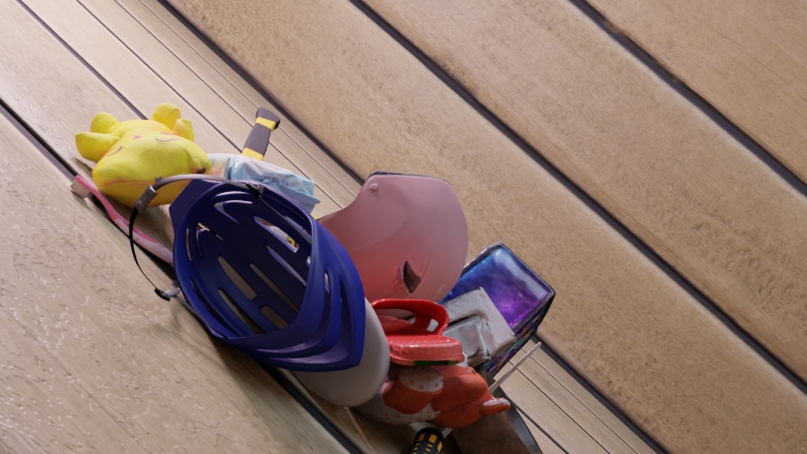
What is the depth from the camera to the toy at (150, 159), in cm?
94.2
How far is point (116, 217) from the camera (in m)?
0.842
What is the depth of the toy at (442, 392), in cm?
92.6
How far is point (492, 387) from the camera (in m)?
0.986
